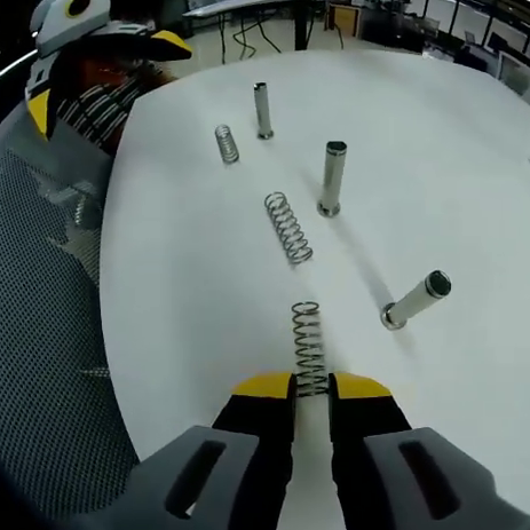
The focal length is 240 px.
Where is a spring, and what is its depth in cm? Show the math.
Position in the image: (308, 335)
Opposite edges: (296, 349), (324, 347)
Apparent size = sqrt((324 - 296)**2 + (349 - 347)**2) = 28 px
Real size ~ 1.6 cm
Depth = focal length * real size / apparent size = 240 * 1.6 / 28 = 13.7 cm
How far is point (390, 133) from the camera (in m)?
0.221
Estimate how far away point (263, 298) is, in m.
0.144
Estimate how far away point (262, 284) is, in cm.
14.8
